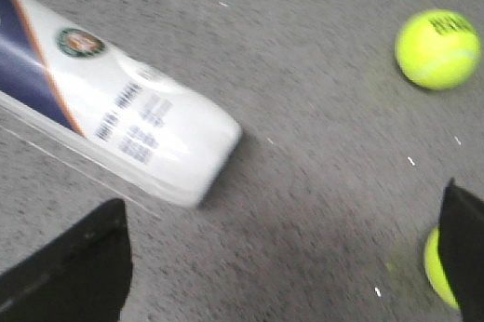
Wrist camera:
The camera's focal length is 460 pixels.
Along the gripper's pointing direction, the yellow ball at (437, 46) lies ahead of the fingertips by 27.0 centimeters.
